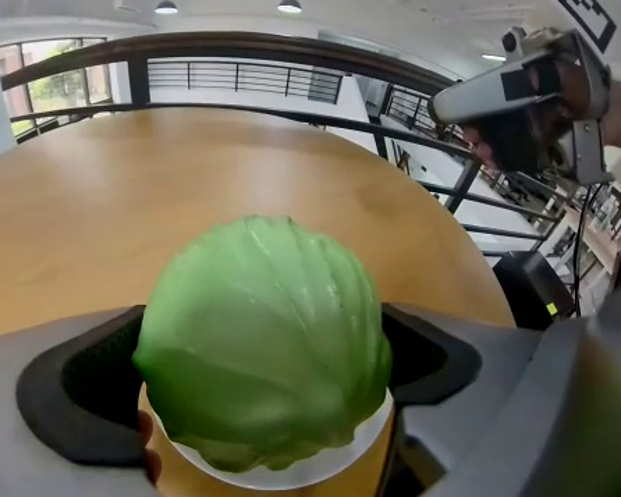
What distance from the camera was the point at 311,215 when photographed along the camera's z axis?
0.750 ft

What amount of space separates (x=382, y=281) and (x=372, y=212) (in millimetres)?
103

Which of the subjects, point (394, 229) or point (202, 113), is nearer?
point (394, 229)

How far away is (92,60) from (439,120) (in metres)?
0.948

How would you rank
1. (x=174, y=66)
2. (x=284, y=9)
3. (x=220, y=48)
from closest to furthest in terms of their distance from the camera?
(x=220, y=48) < (x=284, y=9) < (x=174, y=66)

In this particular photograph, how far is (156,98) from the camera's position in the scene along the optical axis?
395.3cm

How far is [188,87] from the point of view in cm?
416.7

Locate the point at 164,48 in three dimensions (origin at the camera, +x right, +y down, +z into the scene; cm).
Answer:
(-39.4, -56.5, 32.6)

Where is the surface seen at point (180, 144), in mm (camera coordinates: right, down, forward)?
(-226, -180, 289)

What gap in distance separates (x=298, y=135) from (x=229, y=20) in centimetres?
637.5

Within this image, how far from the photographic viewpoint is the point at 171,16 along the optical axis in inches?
97.87

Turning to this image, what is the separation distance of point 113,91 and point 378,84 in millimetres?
7971

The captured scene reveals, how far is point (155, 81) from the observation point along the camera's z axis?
12.373 ft

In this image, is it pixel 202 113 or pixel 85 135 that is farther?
pixel 202 113

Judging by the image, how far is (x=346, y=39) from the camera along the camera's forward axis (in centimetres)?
407.0

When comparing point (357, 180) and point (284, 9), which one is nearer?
point (357, 180)

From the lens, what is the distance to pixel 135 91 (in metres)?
0.401

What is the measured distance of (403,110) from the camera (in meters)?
5.282

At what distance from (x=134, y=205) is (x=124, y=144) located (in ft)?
0.722

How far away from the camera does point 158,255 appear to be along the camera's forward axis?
14.7 centimetres

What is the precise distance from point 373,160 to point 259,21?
6.369 metres

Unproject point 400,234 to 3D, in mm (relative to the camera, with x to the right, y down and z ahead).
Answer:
(102, -13, 238)

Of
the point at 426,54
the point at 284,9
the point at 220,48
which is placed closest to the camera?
the point at 220,48
